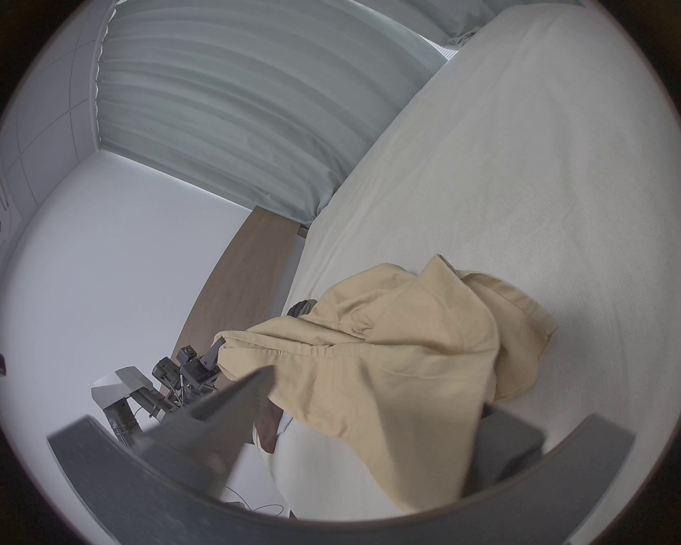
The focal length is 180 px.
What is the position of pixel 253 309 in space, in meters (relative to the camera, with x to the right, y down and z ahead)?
(-0.501, 0.207, 0.983)

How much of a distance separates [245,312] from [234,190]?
93.1 cm

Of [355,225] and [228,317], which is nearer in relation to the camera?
[355,225]

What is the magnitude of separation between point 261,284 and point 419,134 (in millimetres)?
1073

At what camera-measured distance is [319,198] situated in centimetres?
127.1

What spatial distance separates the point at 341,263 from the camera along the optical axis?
53.2cm

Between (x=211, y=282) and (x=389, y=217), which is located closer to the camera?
(x=389, y=217)

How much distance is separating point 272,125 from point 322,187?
0.51 meters

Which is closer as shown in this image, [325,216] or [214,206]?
[325,216]

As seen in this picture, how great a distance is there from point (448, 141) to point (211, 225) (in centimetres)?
145.0

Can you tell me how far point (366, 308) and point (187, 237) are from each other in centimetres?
137.2

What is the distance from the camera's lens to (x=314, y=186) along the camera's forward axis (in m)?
1.20

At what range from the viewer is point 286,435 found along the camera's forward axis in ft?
1.25

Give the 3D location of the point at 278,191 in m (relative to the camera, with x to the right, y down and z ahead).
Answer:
(-0.453, -0.596, 1.248)

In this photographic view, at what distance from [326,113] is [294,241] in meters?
0.88

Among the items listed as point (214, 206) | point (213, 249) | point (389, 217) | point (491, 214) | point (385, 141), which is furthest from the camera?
point (214, 206)

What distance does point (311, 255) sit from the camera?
3.058ft

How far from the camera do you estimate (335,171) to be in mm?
1080

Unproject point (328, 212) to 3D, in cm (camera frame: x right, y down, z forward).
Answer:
(-7.5, -37.0, 109.3)

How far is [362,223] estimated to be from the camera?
0.52 m

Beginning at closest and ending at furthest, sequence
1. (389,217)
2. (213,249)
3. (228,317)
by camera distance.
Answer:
(389,217), (228,317), (213,249)

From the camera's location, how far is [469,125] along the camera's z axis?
244 millimetres

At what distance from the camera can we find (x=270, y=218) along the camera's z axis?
4.386 feet
